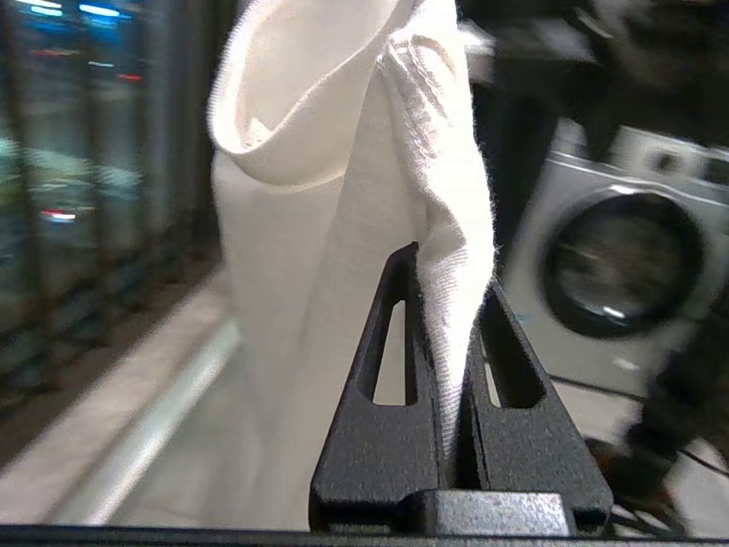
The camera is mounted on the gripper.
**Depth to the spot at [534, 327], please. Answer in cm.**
approximately 151 cm

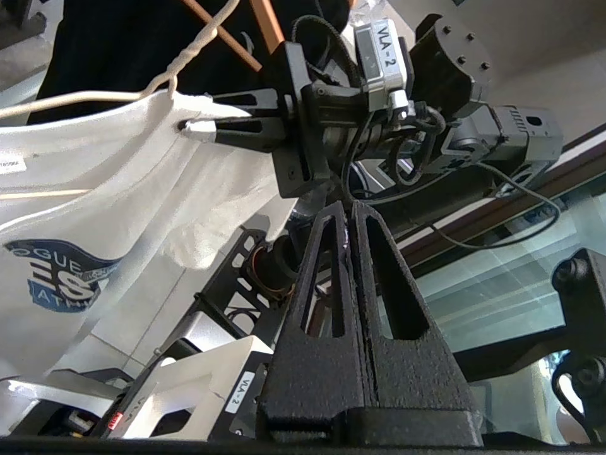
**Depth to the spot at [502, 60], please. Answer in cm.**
approximately 159 cm

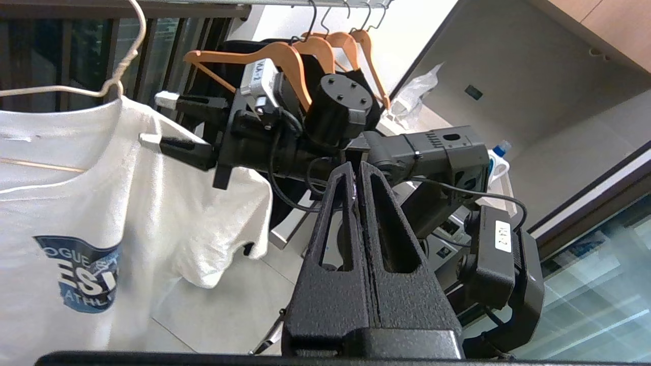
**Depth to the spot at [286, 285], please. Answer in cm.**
approximately 177 cm

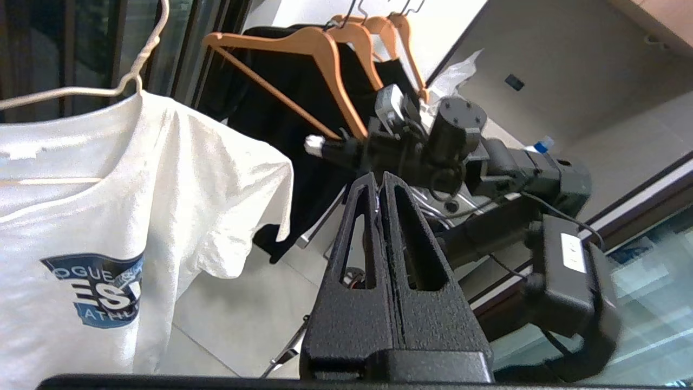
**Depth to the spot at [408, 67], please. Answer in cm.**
approximately 97 cm

